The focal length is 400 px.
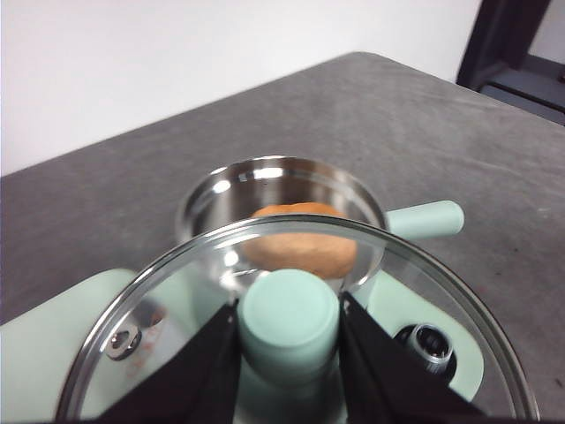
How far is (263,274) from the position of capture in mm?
197

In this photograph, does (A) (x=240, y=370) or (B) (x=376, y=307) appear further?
(B) (x=376, y=307)

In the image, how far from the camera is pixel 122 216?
486 mm

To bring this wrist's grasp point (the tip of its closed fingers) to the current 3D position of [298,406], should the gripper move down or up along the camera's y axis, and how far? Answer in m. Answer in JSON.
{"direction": "down", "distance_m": 0.026}

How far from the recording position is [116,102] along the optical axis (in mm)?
598

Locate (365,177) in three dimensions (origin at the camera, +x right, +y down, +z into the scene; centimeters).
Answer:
(10.9, -5.1, 57.7)

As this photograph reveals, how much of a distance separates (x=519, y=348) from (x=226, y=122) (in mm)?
511

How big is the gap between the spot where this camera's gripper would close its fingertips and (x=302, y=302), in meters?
0.011

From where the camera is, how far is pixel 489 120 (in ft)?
2.364

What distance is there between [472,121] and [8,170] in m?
0.734

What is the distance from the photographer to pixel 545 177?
0.602 metres

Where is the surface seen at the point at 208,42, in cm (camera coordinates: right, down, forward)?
(-13.1, -27.5, 65.3)

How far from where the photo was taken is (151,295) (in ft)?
0.570

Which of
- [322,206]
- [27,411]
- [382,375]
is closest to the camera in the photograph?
[382,375]

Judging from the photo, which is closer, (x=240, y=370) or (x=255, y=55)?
(x=240, y=370)

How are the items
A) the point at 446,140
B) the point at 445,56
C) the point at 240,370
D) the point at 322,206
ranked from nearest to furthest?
the point at 240,370 < the point at 322,206 < the point at 446,140 < the point at 445,56

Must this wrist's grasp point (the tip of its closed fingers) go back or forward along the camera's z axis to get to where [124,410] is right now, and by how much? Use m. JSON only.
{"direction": "back", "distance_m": 0.054}

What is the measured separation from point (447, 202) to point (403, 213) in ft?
0.142

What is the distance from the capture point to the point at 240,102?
28.28 inches

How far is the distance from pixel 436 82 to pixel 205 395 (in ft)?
2.860

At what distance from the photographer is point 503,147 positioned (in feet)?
2.152

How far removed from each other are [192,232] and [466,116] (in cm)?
61.4

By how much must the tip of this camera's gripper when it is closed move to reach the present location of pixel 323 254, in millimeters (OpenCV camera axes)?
(16, -9, 73)

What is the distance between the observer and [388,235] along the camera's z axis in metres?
0.184

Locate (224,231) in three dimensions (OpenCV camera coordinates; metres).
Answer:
(-0.031, 0.009, 0.191)

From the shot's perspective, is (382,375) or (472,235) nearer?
(382,375)

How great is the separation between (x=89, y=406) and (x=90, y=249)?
1.111 feet
